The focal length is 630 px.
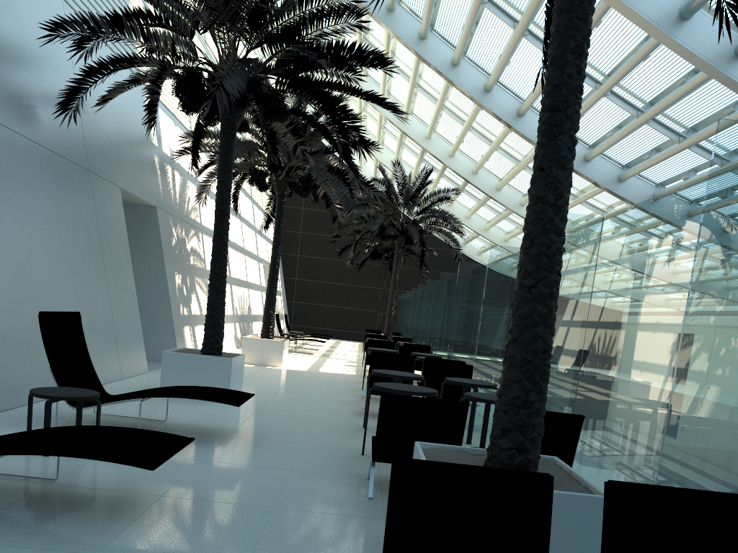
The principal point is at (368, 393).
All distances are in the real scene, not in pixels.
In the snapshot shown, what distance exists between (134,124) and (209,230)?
17.7ft

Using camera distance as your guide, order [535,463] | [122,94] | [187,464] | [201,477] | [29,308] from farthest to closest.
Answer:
[122,94]
[29,308]
[187,464]
[201,477]
[535,463]

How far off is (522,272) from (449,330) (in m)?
10.9

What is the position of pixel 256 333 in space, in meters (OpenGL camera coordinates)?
(-4.18, 2.21, -23.28)

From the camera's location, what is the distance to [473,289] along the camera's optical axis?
1168 cm

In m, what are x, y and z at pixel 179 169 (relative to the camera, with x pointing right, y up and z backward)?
(-4.54, 5.38, -15.09)

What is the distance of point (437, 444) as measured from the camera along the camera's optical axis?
14.2ft

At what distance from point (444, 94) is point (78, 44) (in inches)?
406

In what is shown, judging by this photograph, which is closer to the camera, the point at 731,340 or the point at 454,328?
the point at 731,340

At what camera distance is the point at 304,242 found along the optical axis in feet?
110

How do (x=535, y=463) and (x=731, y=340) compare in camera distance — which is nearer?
(x=731, y=340)

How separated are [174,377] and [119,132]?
5.29m

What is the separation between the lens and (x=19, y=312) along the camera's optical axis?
734 centimetres

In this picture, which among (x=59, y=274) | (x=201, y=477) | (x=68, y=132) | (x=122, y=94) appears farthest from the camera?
(x=122, y=94)

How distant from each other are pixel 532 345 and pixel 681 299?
4.50 feet

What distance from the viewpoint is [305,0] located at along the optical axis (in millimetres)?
8816

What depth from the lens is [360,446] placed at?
713 cm

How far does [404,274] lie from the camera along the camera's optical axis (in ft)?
111

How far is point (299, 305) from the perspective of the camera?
3384cm

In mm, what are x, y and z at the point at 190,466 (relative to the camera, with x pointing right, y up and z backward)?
(-1555, -636, -5478)

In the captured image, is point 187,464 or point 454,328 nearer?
point 187,464

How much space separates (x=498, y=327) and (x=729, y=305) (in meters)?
5.68

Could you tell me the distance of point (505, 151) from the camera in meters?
17.9
